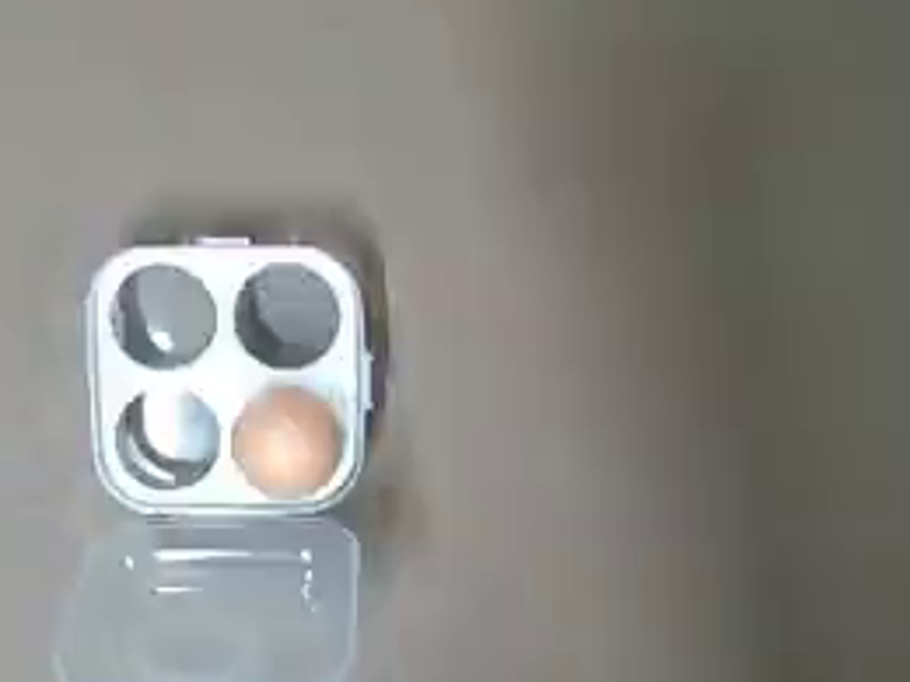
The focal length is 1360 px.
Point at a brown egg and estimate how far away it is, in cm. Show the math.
Location: (288, 431)
Endpoints: (263, 492), (312, 395)
Size in the image = √((312 − 263)² + (492 − 395)²) = 109 px
True size ≈ 4.1 cm
Depth = focal length × true size / size in the image = 1360 × 4.1 / 109 = 51.2 cm
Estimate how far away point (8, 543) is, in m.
0.57
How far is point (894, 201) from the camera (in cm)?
51.7
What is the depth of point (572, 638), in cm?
56.3
